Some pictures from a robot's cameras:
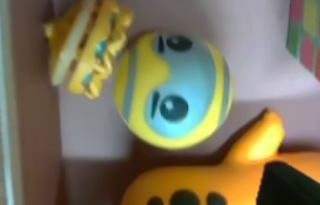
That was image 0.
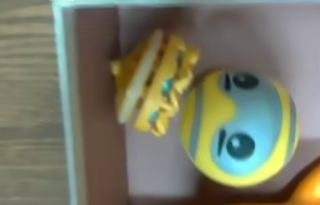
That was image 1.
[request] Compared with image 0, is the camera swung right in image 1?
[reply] no
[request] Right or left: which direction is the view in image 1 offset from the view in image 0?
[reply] left
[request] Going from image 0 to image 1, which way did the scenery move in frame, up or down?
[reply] down
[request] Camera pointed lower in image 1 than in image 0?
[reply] no
